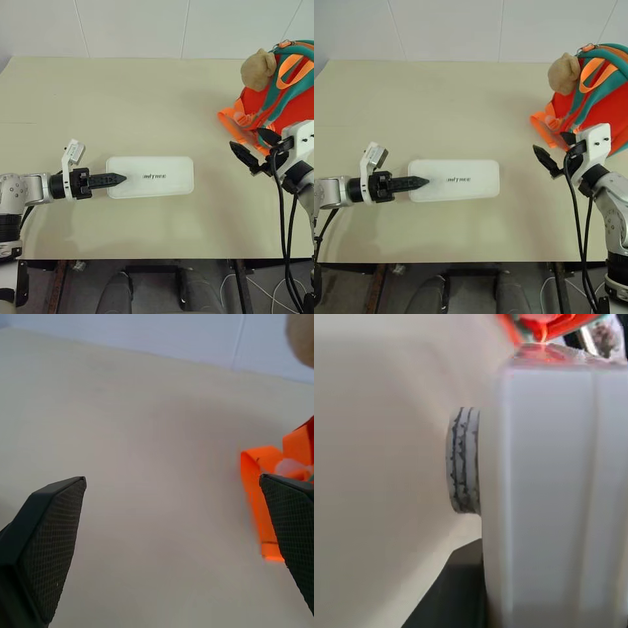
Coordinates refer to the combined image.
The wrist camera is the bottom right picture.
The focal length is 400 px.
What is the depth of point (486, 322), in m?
0.388
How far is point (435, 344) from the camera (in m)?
0.264
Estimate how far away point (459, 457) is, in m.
0.064
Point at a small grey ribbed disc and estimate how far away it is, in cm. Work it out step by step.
Pixel: (461, 459)
Endpoints: (462, 407), (463, 513)
Size in pixels = √((463 − 462)² + (513 − 407)²) = 106 px
True size ≈ 1.8 cm
Depth = focal length × true size / size in pixels = 400 × 1.8 / 106 = 6.8 cm
